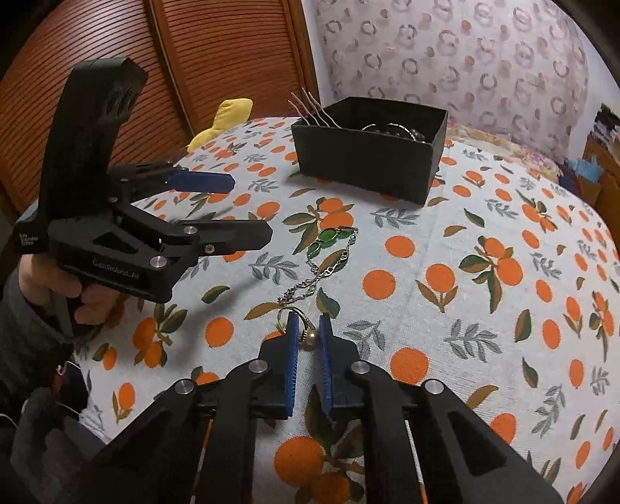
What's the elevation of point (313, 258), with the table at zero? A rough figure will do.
0 mm

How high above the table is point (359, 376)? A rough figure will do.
41 mm

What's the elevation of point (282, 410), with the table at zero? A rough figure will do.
46 mm

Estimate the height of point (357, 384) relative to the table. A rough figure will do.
39 mm

